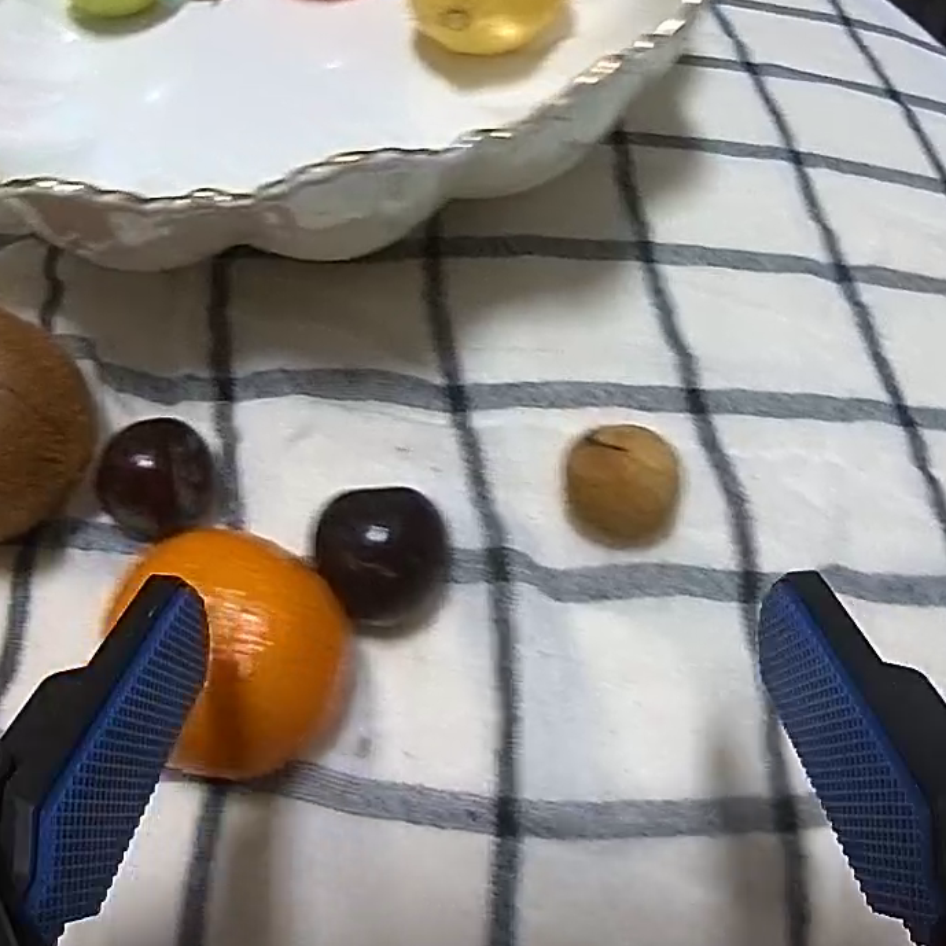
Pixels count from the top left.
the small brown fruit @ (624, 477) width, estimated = 2.4 cm.
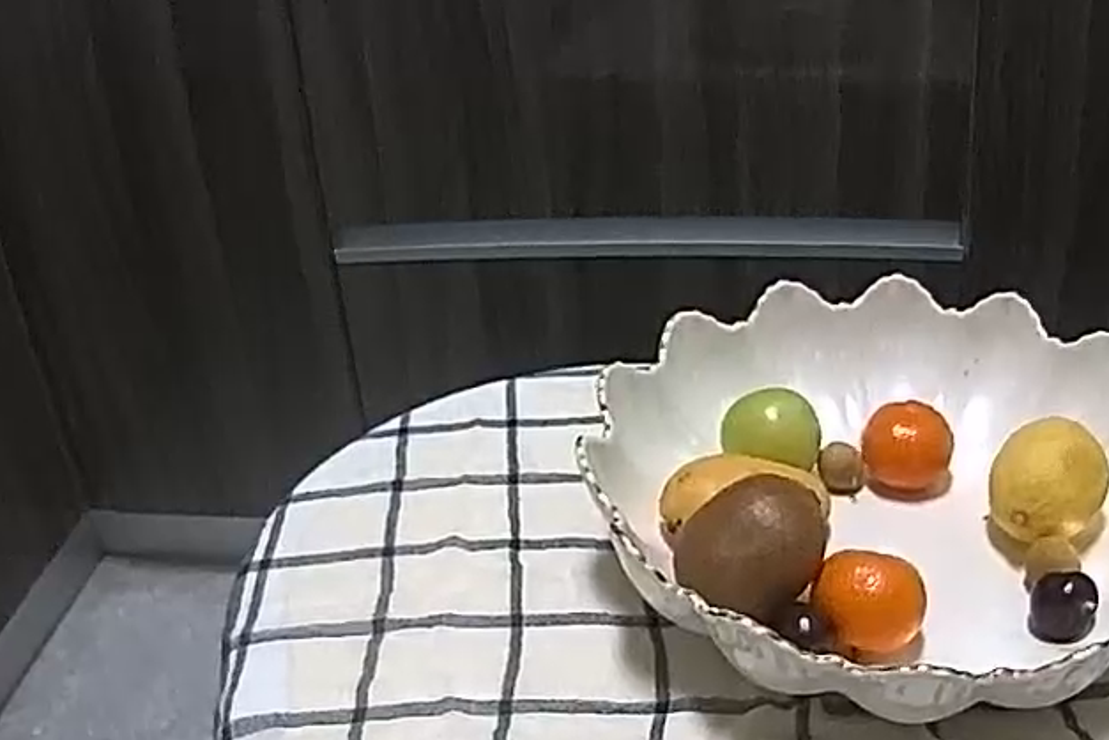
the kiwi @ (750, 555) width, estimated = 5.3 cm.
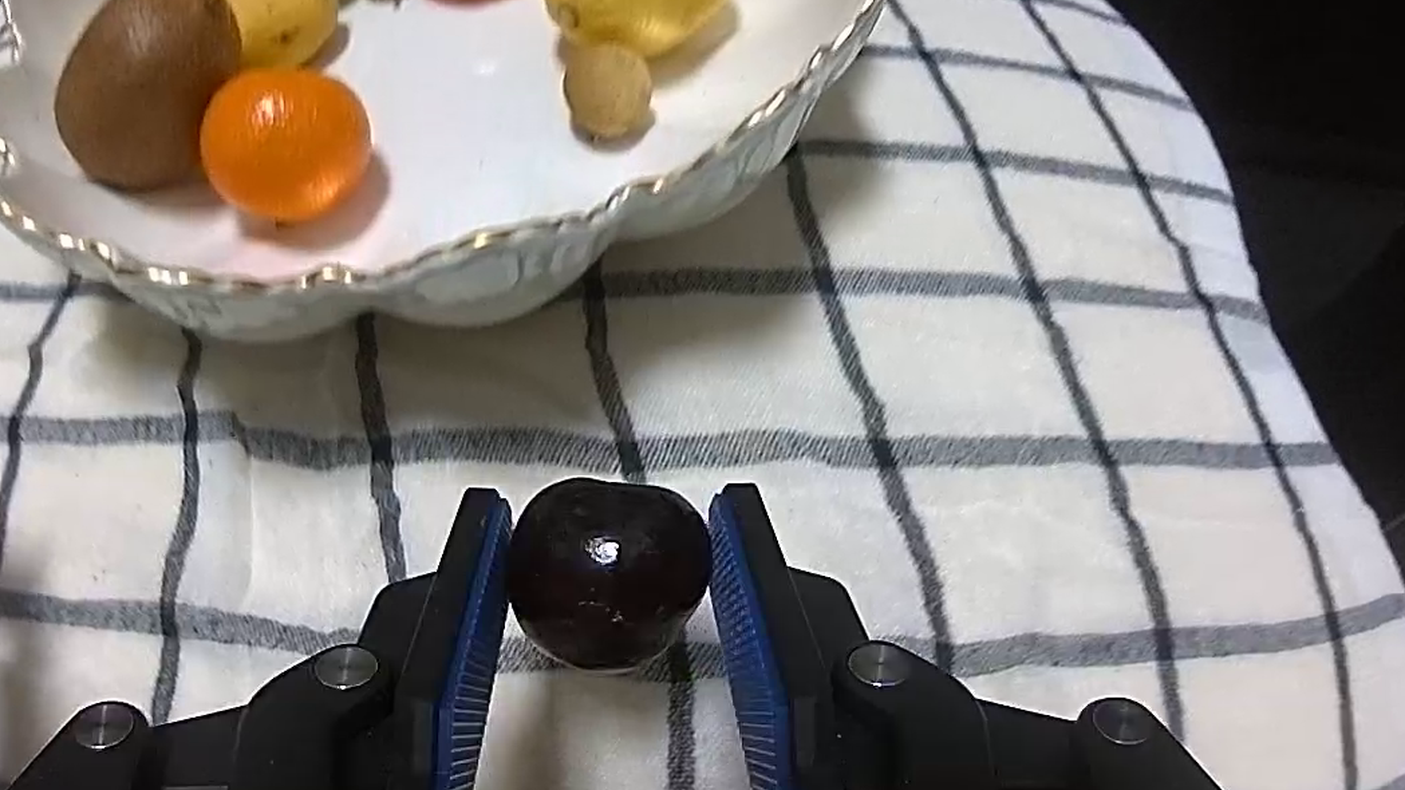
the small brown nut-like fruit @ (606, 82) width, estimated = 2.4 cm.
